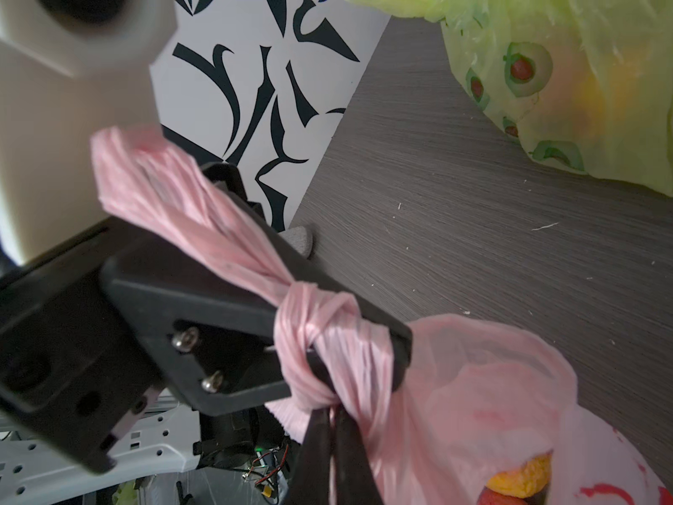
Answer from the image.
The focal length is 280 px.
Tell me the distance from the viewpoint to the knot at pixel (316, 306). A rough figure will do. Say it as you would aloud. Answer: three inches
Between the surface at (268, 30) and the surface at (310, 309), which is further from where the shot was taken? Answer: the surface at (268, 30)
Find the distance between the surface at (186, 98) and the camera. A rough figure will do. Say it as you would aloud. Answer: nineteen inches
